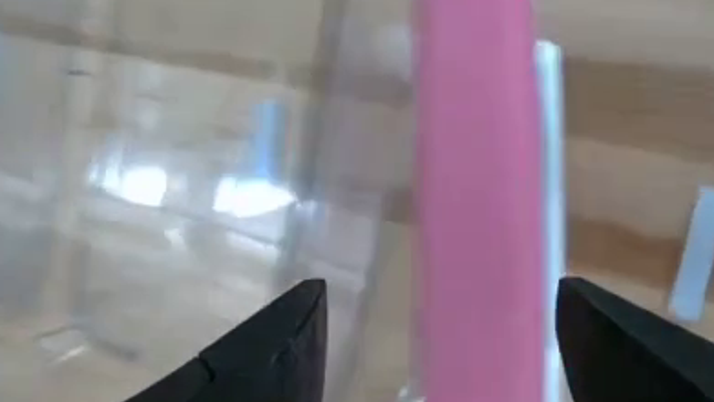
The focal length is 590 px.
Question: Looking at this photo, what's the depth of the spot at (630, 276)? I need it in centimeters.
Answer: 19.5 centimeters

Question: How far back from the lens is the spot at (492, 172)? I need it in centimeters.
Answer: 13.8 centimeters

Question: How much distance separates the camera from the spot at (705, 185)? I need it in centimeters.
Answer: 18.5 centimeters

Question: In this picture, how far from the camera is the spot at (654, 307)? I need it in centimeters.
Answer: 19.3 centimeters

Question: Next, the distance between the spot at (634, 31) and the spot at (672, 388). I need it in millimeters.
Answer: 157 millimeters

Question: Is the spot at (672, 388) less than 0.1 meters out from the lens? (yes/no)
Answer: Yes

